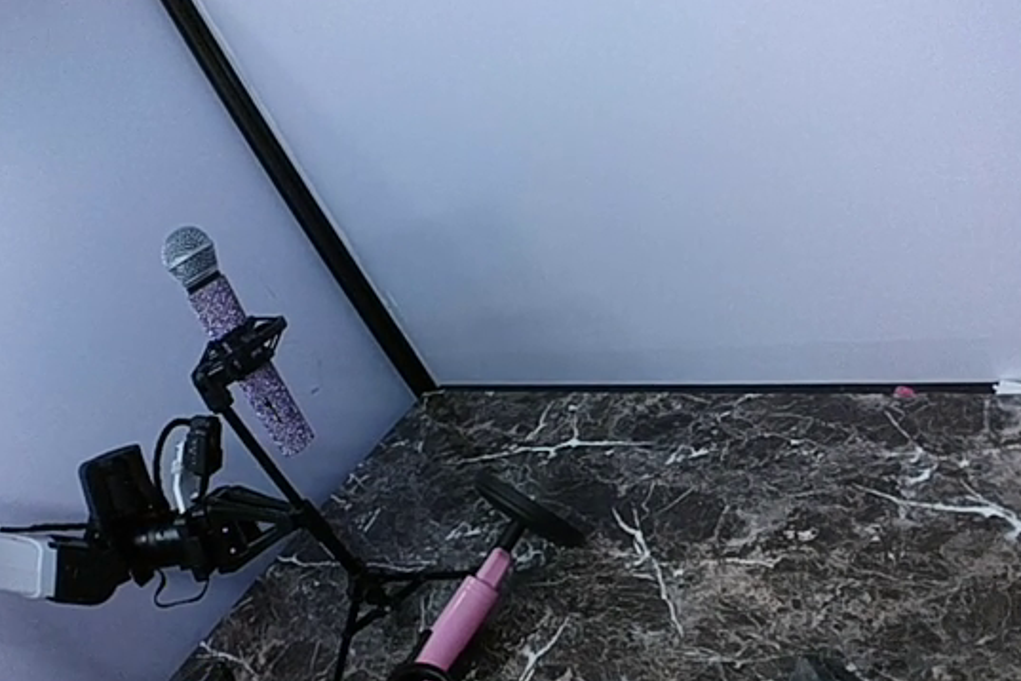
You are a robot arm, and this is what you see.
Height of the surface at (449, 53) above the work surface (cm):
42
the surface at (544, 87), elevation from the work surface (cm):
35
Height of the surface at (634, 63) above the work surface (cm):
34
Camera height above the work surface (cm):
41
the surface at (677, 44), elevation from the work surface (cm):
35
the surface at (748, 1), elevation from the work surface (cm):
36
